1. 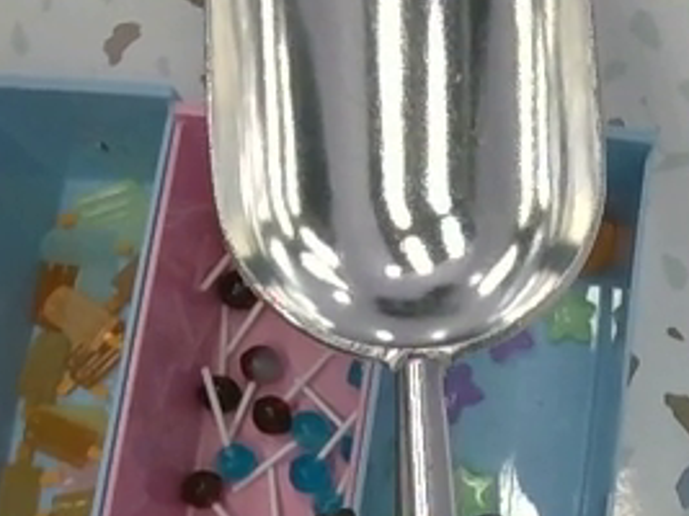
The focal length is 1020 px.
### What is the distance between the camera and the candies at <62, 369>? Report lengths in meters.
Around 0.383 m.

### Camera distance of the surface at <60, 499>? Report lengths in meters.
Around 0.366 m.

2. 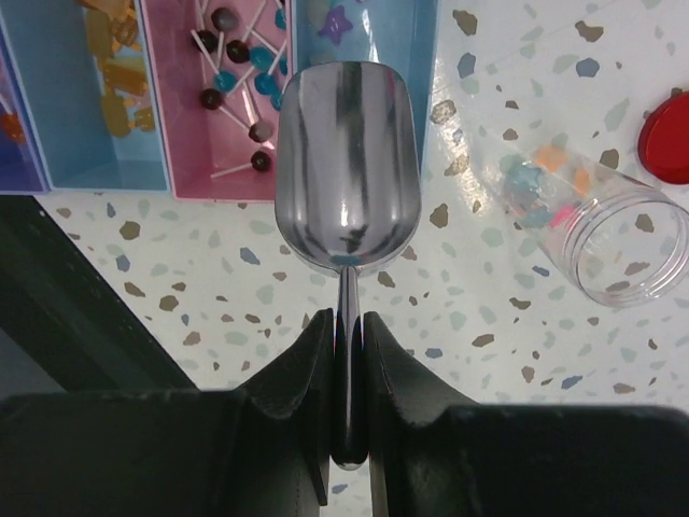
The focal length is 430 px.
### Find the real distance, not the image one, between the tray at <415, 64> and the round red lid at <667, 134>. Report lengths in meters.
Around 0.190 m.

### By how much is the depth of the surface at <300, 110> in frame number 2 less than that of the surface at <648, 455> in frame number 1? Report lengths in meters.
0.195 m.

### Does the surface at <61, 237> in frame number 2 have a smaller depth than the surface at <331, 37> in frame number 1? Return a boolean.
False

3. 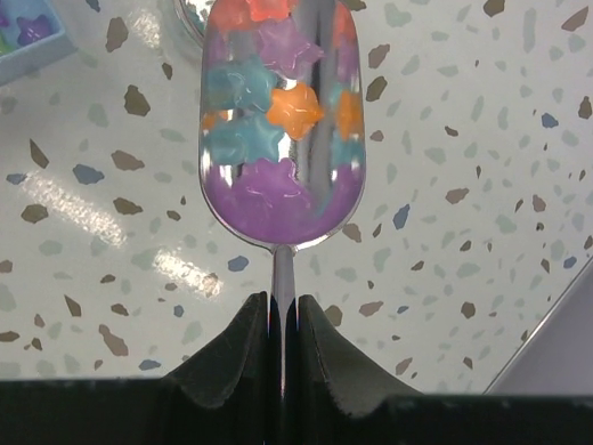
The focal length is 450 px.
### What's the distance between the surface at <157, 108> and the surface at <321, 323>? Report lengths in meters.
Around 0.229 m.

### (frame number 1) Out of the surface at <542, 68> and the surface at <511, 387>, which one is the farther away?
The surface at <511, 387>.

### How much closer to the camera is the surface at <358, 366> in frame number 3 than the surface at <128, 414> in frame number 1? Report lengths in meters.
0.222 m.

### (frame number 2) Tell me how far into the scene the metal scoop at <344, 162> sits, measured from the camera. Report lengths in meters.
Around 0.145 m.

